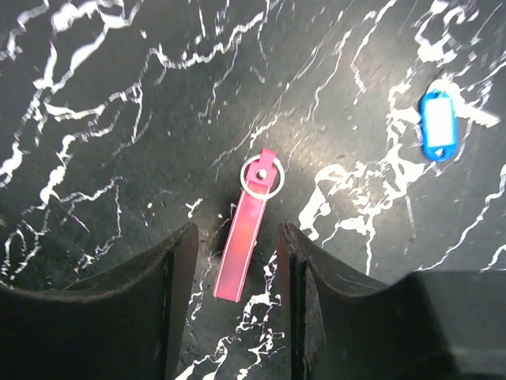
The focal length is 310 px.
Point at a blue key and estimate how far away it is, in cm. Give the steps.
Location: (439, 123)
Opposite edges: (435, 88), (441, 162)
Size in the image = √((441 − 435)² + (162 − 88)²) = 74 px
Actual size ≈ 5.0 cm
Depth = focal length × actual size / size in the image = 310 × 5.0 / 74 = 20.9 cm
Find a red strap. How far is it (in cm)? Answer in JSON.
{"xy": [245, 245], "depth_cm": 20.6}
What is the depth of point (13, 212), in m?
0.224
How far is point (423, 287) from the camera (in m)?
0.037
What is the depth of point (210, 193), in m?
0.219
